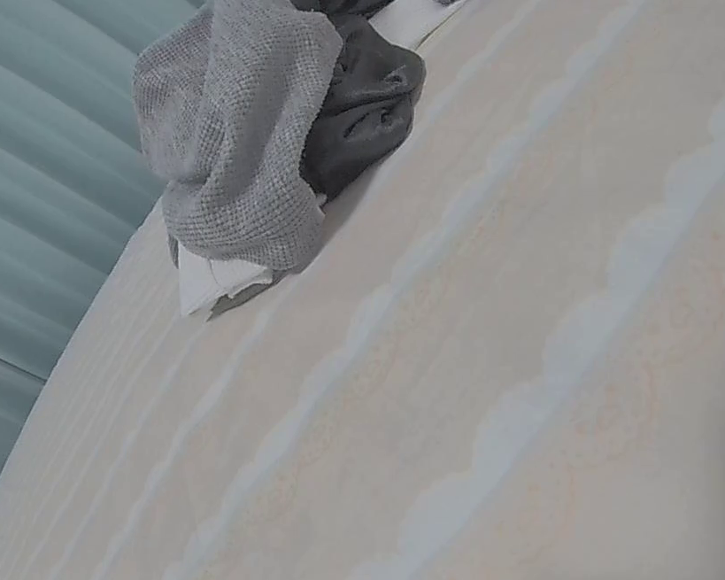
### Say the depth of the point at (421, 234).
0.187m

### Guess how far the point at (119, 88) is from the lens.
1.253m

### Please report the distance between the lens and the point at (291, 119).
0.226m

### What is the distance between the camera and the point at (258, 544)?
0.141m

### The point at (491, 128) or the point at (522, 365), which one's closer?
the point at (522, 365)

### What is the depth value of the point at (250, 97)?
0.220m

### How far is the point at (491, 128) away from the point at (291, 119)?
0.092m

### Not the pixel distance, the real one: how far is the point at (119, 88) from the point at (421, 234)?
1.415m

